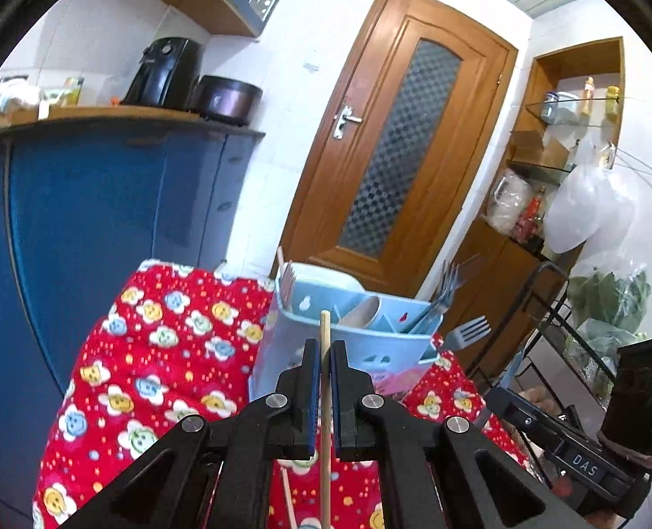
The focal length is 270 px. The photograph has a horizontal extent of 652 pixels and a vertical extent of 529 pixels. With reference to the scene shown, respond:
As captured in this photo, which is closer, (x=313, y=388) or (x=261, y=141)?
(x=313, y=388)

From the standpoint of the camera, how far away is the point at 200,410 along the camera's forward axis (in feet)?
0.74

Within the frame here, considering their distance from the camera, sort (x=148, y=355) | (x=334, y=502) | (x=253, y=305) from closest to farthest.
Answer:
1. (x=334, y=502)
2. (x=148, y=355)
3. (x=253, y=305)

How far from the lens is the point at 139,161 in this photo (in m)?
0.49

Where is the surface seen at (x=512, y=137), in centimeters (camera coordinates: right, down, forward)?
(95.2, -66.7, 104.4)

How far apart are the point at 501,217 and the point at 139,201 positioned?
4.601ft

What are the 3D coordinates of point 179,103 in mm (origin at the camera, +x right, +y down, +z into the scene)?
(-509, -567, 725)

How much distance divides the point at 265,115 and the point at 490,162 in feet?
4.08

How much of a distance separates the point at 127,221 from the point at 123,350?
1.440 feet

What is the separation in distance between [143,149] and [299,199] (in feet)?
3.13

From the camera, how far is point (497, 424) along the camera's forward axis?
31.8cm

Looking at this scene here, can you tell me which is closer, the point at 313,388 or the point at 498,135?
the point at 313,388

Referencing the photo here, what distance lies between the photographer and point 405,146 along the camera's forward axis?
126.6 cm

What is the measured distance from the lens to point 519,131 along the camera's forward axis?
0.93m

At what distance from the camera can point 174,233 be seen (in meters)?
0.82

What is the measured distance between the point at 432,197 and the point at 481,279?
53.6 centimetres

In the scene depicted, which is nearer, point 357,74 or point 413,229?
point 357,74

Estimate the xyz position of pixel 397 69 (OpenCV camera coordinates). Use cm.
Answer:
(35.8, -99.5, 108.6)

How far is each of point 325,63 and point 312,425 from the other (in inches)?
59.11

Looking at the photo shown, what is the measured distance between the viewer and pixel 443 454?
5.8 cm

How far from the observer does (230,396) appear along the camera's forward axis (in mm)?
258

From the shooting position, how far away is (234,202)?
135.6cm

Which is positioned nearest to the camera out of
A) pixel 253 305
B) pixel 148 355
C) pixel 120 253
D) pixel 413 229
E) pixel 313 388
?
pixel 313 388
